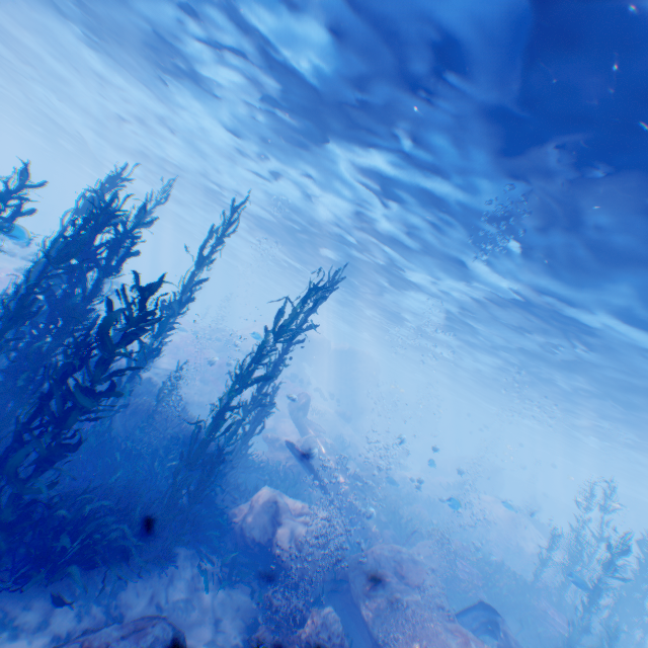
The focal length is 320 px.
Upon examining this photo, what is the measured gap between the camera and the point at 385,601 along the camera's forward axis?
28.6 ft

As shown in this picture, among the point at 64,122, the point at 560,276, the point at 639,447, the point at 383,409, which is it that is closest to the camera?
the point at 560,276

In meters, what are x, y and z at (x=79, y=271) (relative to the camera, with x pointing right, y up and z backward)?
(-5.22, 1.11, -6.92)

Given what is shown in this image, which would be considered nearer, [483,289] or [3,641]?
[3,641]

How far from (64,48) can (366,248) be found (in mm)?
17805

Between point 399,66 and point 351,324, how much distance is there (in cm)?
3882

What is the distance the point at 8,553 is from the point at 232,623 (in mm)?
4870

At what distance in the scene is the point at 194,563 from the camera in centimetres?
854

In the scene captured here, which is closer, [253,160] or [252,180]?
[253,160]

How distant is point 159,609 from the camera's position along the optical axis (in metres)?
6.96

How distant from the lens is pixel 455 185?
33.7 feet

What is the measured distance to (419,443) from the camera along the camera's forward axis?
49.8 metres

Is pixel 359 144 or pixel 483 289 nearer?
pixel 359 144

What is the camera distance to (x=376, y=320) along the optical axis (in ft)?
114

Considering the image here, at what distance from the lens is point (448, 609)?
8703 mm

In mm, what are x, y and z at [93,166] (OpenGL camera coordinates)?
(-28549, 19513, -40156)

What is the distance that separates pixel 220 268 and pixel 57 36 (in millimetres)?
57607

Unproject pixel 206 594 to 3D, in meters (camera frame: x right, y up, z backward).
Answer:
(-2.93, -6.72, -8.04)

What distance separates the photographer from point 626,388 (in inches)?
679

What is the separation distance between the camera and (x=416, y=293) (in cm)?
2084

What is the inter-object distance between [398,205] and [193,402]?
18591 mm

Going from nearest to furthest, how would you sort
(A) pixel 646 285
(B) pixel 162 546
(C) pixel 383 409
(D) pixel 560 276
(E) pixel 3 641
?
(E) pixel 3 641 → (B) pixel 162 546 → (A) pixel 646 285 → (D) pixel 560 276 → (C) pixel 383 409

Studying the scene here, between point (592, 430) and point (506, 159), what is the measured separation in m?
31.4
